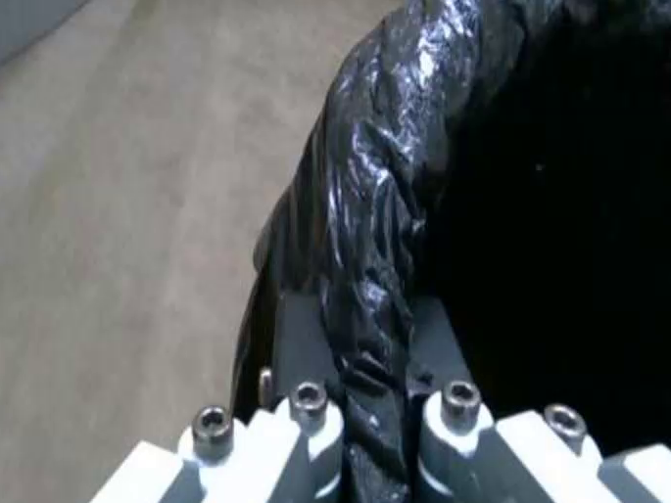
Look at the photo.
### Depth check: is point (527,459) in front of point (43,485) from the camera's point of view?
Yep

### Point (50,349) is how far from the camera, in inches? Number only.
20.1

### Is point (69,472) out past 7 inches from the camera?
Yep

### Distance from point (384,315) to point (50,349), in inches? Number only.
20.7

